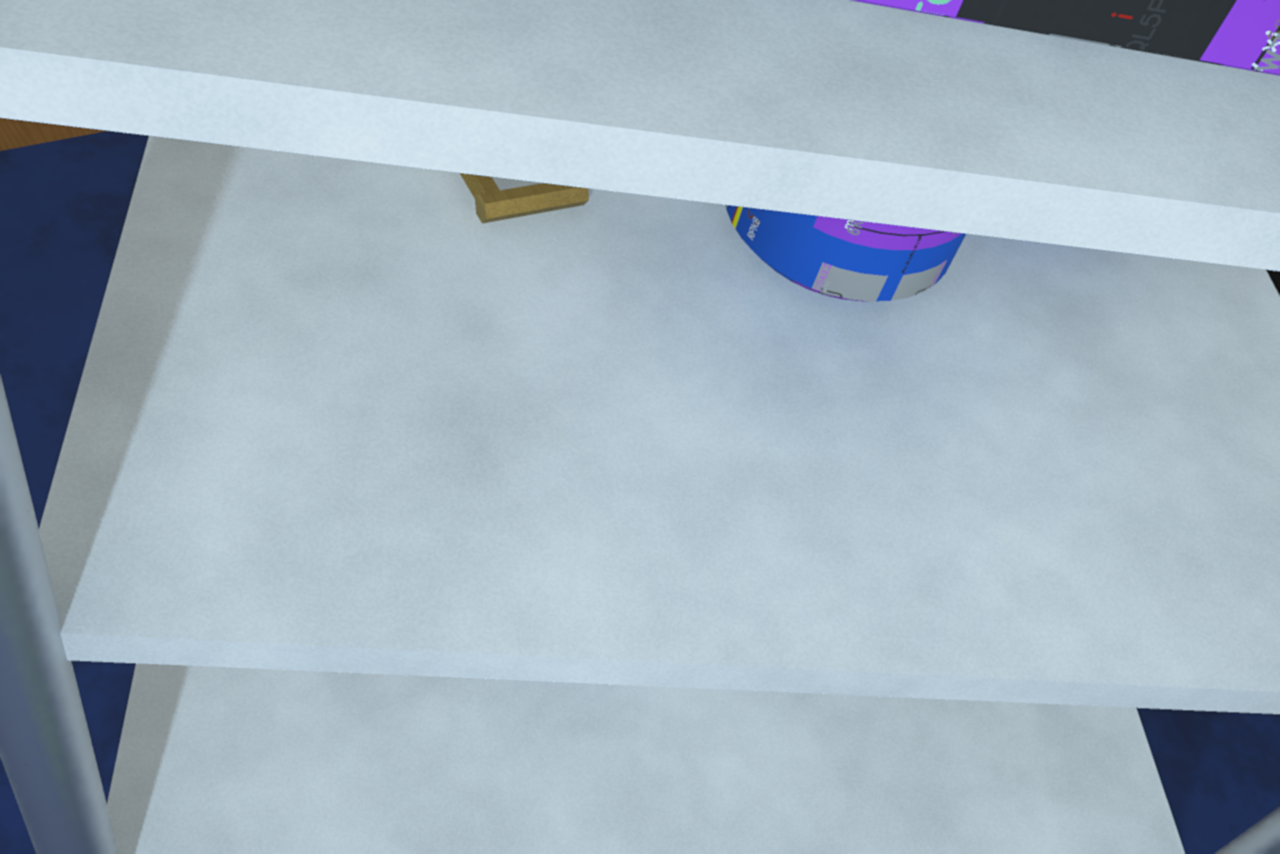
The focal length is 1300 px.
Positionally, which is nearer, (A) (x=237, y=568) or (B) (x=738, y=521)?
(A) (x=237, y=568)

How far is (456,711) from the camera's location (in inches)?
17.51

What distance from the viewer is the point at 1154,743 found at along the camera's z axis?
0.69 metres

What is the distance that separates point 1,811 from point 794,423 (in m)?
0.40

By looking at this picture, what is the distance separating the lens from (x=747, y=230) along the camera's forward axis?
1.281 feet

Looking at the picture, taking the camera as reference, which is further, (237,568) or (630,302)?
(630,302)

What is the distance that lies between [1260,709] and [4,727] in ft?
1.01

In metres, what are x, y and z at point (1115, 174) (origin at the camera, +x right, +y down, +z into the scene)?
(0.073, -0.039, 0.202)

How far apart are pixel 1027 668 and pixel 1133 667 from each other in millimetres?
30

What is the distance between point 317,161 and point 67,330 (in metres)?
0.40

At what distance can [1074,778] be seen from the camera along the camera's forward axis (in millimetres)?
478

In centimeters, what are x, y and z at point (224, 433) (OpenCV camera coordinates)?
(-10.1, 0.2, 31.7)

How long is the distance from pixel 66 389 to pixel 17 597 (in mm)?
478

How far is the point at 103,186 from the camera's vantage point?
2.594 feet

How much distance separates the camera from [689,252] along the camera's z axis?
15.54 inches

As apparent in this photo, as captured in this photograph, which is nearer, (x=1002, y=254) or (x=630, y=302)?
(x=630, y=302)

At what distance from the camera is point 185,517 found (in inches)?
11.81

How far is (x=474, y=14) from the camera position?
0.19m

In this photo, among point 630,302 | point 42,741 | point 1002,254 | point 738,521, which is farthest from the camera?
point 1002,254

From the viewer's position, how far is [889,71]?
0.21 m

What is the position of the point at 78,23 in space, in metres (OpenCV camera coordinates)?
(-0.075, -0.054, 0.174)

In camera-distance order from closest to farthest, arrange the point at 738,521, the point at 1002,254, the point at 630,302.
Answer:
the point at 738,521 → the point at 630,302 → the point at 1002,254

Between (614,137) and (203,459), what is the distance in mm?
169
